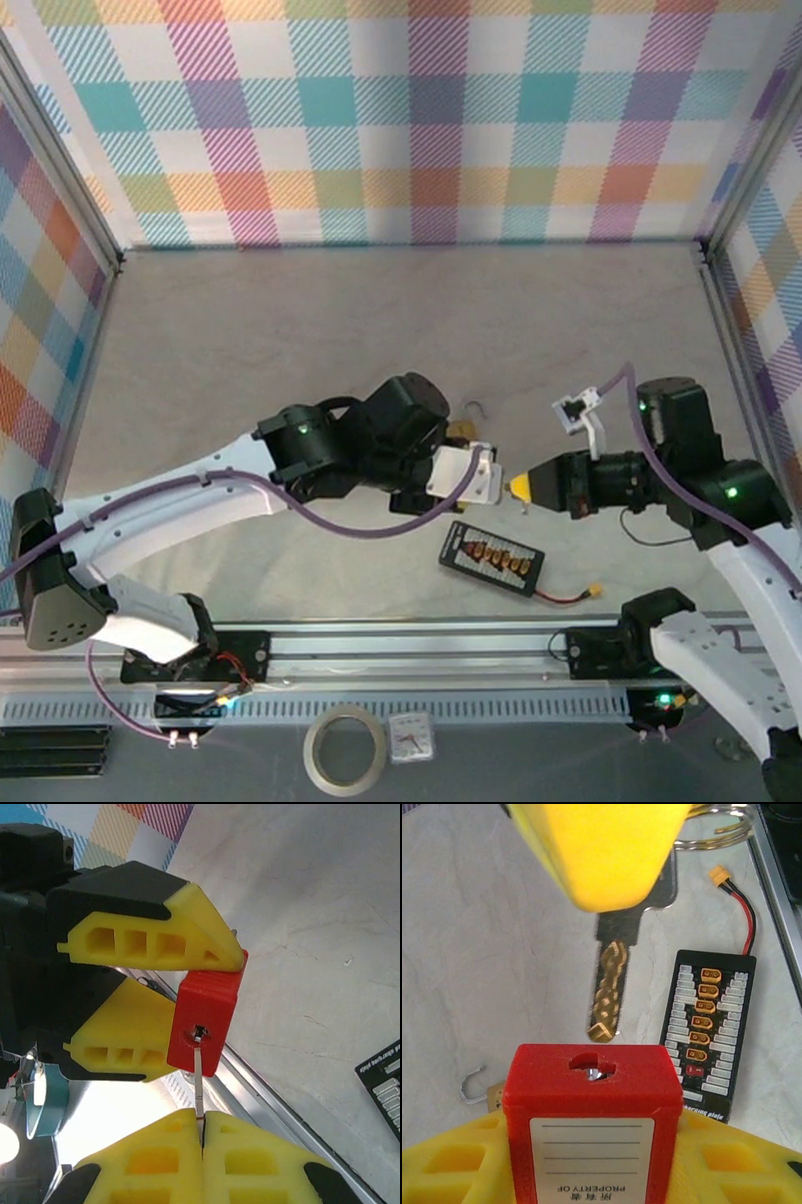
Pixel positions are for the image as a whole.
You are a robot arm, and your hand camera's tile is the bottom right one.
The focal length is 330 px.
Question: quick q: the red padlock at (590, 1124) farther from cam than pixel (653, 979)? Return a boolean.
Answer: False

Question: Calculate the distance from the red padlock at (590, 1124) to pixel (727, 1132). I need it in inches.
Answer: 1.3

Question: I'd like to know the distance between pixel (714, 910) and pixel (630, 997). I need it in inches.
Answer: 4.6

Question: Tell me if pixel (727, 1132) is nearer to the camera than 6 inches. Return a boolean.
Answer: True

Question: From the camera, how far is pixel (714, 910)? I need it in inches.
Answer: 12.5

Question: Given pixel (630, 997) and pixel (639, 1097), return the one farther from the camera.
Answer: pixel (630, 997)

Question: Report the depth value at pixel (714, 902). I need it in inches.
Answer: 12.6

